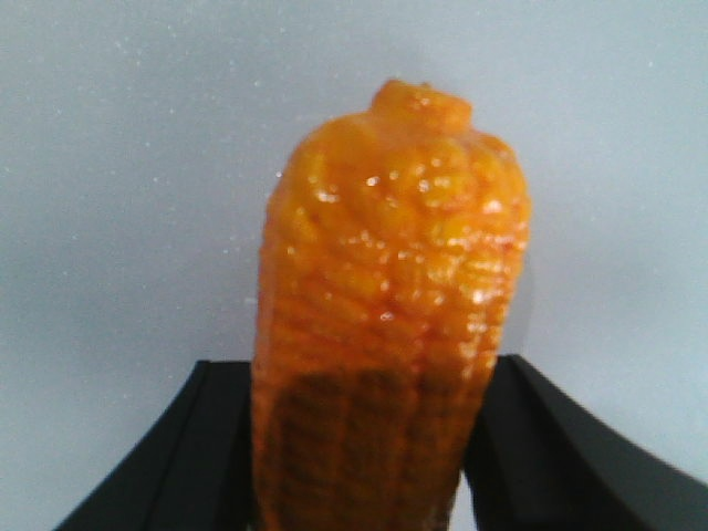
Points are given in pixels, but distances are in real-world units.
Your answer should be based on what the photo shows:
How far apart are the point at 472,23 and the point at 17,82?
9.8 cm

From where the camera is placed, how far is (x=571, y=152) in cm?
11.7

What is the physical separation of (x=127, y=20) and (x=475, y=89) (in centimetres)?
7.4

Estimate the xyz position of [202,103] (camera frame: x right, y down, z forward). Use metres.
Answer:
(-0.032, -0.032, 0.118)

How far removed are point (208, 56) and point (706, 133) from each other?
0.348 feet

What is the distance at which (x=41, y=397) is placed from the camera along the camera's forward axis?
0.434ft

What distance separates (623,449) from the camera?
0.08m

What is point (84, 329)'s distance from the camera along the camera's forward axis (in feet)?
0.42

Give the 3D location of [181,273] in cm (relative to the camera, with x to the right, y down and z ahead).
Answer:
(-3.9, 0.5, 12.5)

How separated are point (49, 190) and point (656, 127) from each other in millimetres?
132

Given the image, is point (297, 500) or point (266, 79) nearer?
point (297, 500)

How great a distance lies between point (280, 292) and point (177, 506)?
1.27 inches

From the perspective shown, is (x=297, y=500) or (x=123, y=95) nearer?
(x=297, y=500)

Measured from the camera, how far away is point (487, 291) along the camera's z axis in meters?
0.08

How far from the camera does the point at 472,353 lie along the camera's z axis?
0.08 meters

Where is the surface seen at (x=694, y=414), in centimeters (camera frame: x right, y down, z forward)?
(8.0, 3.7, 12.7)

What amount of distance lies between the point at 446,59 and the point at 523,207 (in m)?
0.04

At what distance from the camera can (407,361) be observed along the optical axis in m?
0.08

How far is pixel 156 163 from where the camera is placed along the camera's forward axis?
121 mm

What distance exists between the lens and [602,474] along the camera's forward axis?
7.5 centimetres

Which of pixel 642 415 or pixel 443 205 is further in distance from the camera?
pixel 642 415
